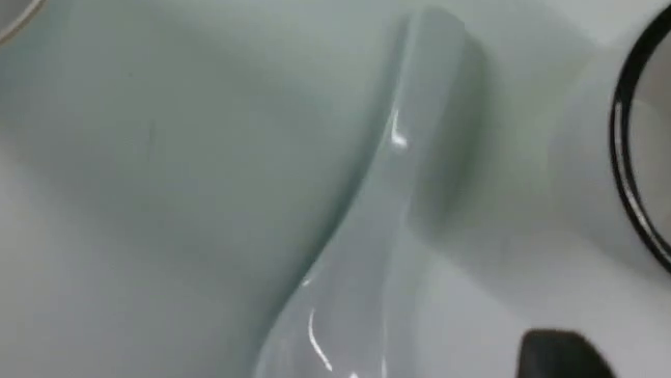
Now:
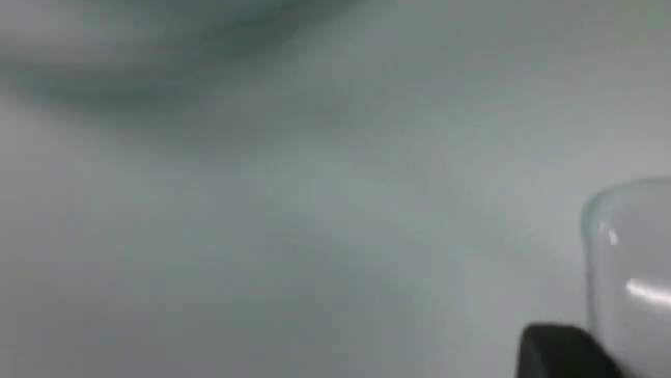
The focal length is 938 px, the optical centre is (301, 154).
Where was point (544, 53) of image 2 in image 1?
out of view
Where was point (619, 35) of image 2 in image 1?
out of view
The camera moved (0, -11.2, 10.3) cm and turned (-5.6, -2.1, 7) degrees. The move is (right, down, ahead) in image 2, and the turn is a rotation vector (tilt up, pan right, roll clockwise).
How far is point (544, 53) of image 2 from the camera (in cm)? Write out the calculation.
Match in image 1: out of view, so can't triangulate
Depth ≈ 18.0 cm
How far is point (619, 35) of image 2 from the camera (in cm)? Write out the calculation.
Match in image 1: out of view, so can't triangulate
Depth ≈ 18.0 cm
